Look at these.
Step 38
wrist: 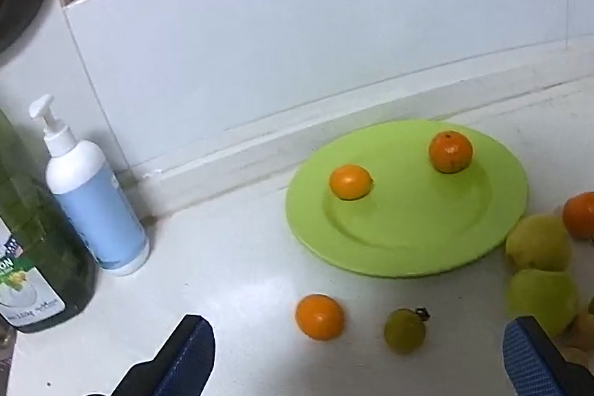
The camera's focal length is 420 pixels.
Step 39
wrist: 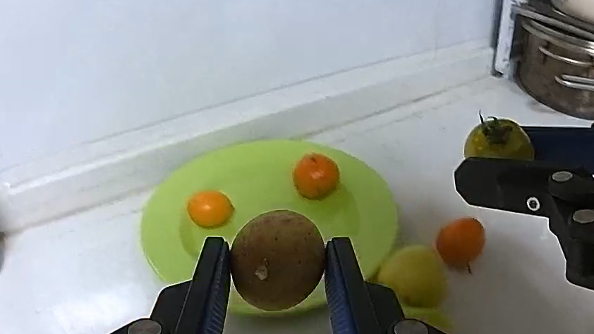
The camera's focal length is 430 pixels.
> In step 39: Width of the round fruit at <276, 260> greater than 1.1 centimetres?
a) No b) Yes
b
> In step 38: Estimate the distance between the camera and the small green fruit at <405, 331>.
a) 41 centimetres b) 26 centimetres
b
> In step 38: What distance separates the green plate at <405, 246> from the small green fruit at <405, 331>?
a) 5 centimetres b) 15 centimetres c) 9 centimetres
c
